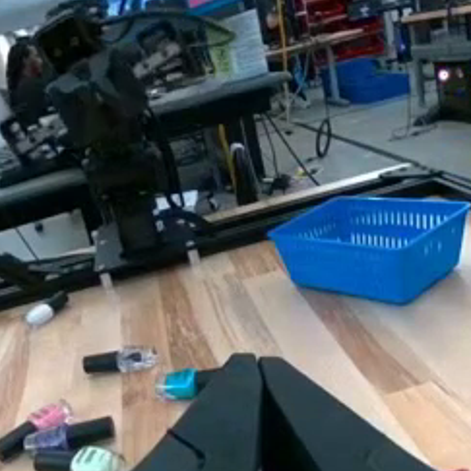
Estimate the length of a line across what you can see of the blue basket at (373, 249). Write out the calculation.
Physical span ~ 16.1 cm
Edge pixels: (275, 245), (459, 253)
Span in the image = sqrt((459 - 275)**2 + (253 - 245)**2) = 184 px
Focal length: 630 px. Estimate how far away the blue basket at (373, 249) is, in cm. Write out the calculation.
Distance = focal length * physical span / span in the image = 630 * 16.1 / 184 = 55.1 cm
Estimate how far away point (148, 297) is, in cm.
68.0
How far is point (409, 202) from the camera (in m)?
0.59
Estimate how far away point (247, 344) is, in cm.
52.6
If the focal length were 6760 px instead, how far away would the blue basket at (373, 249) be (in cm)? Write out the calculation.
Distance = focal length * physical span / span in the image = 6760 * 16.1 / 184 = 591.5 cm
